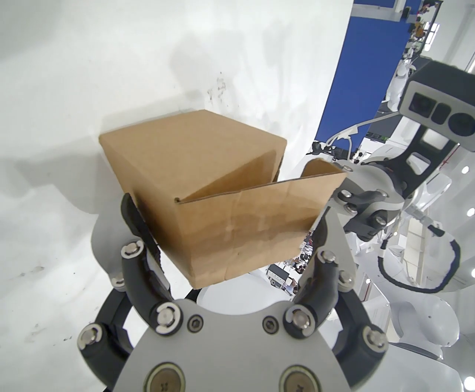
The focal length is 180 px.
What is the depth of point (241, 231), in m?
0.091
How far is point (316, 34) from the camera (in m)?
0.249
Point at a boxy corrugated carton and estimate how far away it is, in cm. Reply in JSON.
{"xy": [193, 155], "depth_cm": 8.6}
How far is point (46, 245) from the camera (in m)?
0.101
